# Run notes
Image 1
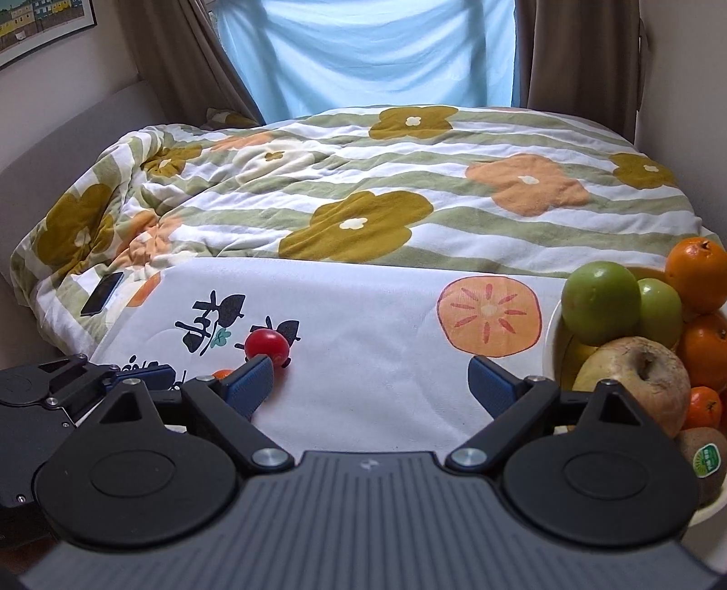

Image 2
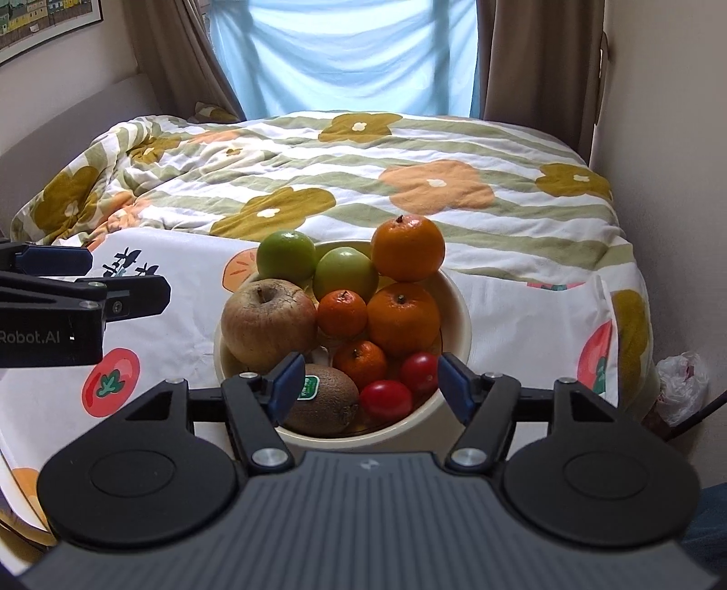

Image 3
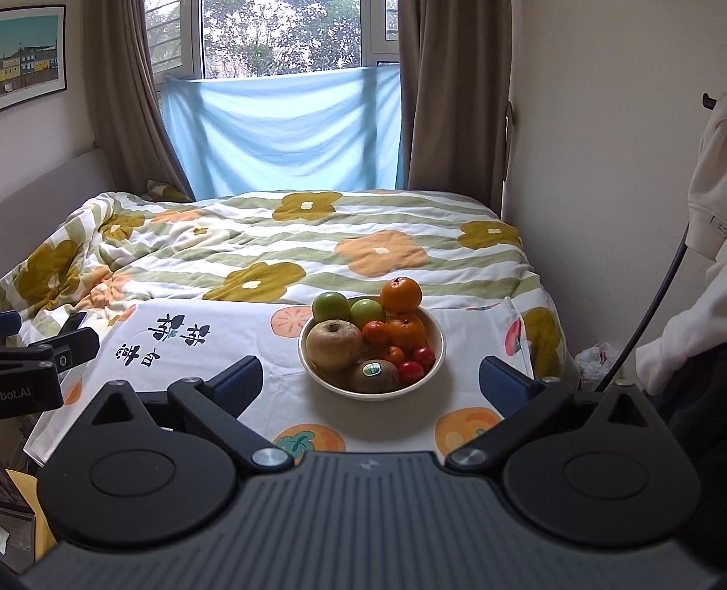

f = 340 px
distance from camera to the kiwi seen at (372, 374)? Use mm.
384

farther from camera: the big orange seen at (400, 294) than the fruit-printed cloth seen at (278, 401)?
Yes

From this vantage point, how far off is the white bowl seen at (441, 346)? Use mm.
437

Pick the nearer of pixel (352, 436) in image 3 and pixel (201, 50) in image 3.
pixel (352, 436) in image 3

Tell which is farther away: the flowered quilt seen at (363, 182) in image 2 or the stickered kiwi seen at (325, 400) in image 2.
flowered quilt

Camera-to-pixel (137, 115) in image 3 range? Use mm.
1328

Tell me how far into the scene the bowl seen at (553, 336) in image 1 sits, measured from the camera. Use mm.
178

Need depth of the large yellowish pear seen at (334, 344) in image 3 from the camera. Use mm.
404

